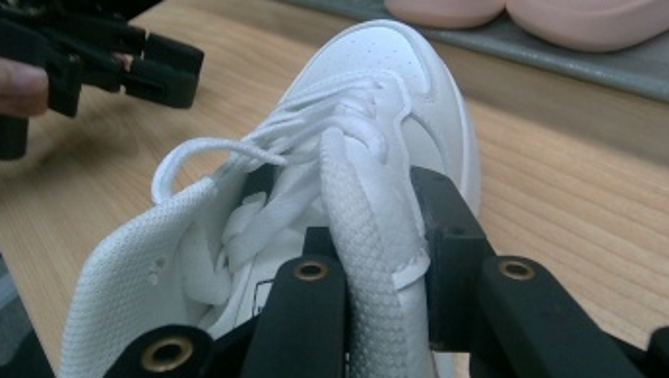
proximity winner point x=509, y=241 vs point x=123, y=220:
point x=509, y=241
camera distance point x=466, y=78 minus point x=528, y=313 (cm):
20.5
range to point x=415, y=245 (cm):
8.1
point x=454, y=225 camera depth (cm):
8.0
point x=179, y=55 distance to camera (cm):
30.2
